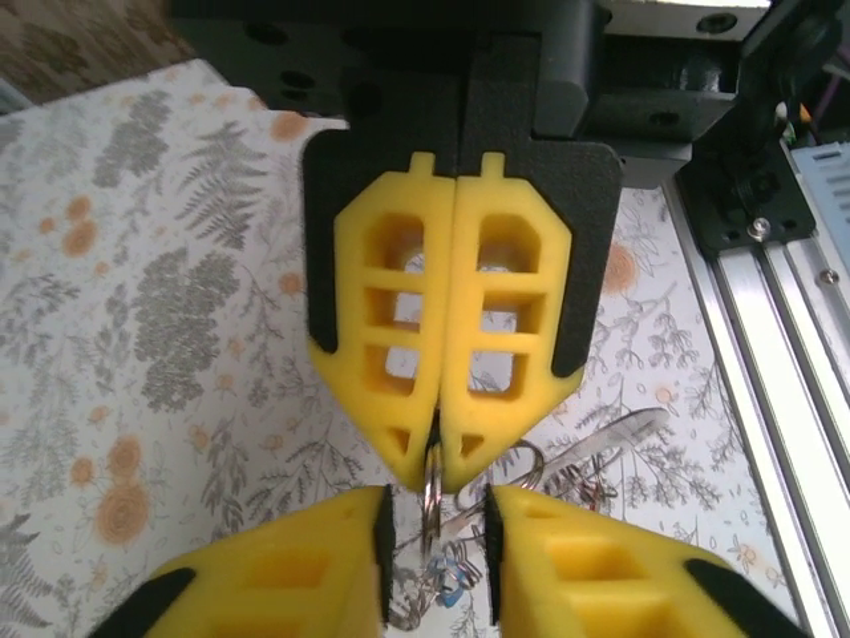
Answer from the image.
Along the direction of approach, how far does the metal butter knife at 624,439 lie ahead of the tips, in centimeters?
18.8 cm.
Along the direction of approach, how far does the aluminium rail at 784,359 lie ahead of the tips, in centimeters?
20.7 cm.
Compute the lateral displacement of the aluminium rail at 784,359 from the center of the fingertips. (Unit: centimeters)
21.8 cm to the right.
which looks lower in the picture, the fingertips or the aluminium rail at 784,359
The fingertips.
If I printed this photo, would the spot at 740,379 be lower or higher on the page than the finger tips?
Higher.
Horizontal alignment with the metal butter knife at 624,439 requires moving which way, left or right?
Right.
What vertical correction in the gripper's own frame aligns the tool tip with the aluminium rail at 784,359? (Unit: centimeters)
8.9 cm down.
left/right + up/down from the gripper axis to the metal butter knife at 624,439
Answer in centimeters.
11.9 cm to the right and 13.6 cm down.
